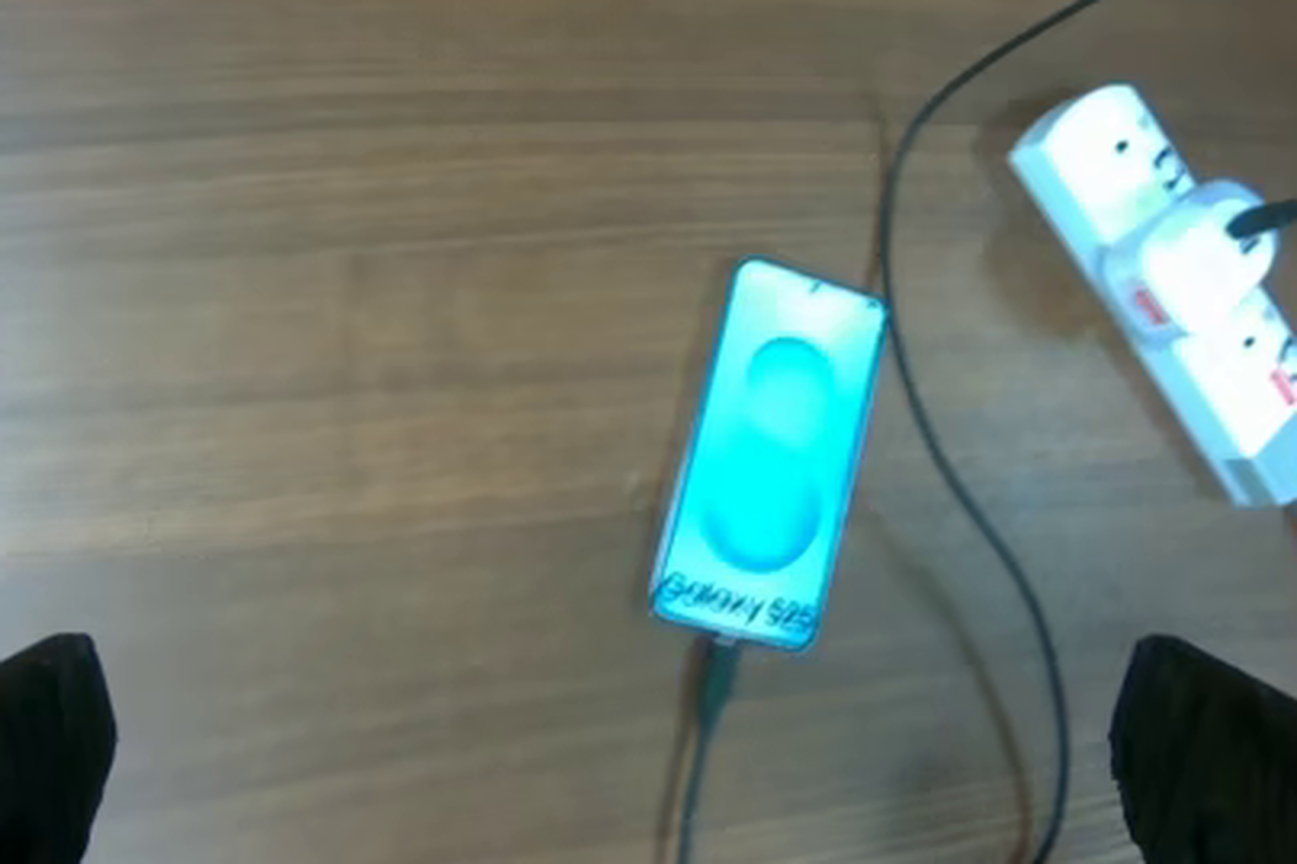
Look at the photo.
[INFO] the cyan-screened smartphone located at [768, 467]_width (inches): 2.8
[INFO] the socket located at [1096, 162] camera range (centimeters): 45.3
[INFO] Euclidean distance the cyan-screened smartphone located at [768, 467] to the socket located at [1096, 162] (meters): 0.199
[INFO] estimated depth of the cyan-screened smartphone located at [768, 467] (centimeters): 41.5
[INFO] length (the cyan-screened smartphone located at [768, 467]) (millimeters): 146
